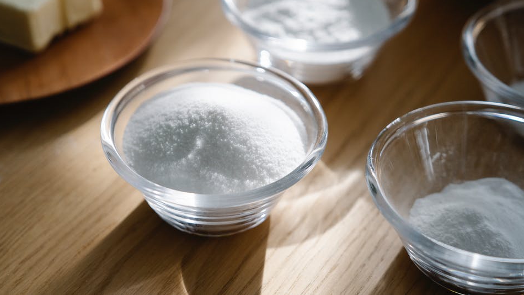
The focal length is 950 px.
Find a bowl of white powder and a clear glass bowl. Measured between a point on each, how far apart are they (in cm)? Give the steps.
Bowl of white powder: at (212, 140), depth ≈ 38.3 cm
Clear glass bowl: at (212, 204), depth ≈ 36.1 cm
Difference in the image plane ≈ 2.4 cm
Depth difference = 38.3 − 36.1 = 2.2 cm
Total distance = √(difference in the image plane² + depth difference²) = √(2.4² + 2.2²) = 3.3 cm
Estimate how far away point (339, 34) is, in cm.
46.4
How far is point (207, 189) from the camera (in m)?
0.372
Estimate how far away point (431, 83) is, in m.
0.472
